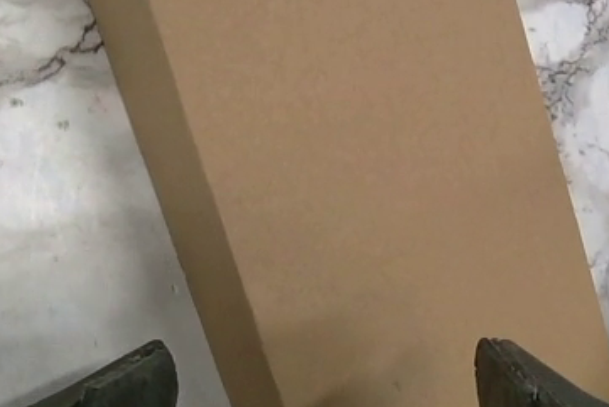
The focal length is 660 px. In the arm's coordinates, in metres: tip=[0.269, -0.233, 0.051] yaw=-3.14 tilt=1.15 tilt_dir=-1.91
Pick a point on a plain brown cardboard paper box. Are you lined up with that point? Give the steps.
Plain brown cardboard paper box: at (311, 27)
Where the gripper would land if lowered straight down: (306, 355)
Offset right in the image: about -0.002 m
Offset up in the image: about 0.080 m
Image right, in the arm's axes = (cos(yaw), sin(yaw)) = (cos(-3.14), sin(-3.14)) = (-1.000, -0.002)
Image up, in the arm's axes = (-sin(yaw), cos(yaw)) = (0.002, -1.000)
Move = offset right * image right + offset up * image up = -0.002 * (-1.000, -0.002) + 0.080 * (0.002, -1.000) = (0.002, -0.080) m
New position = tip + move = (0.269, -0.233) + (0.002, -0.080) = (0.271, -0.313) m
Distance to move = sqrt(0.002^2 + (-0.080)^2) = 0.080 m
Lined up (within 0.02 m)? 0.080 >= 0.02, so no
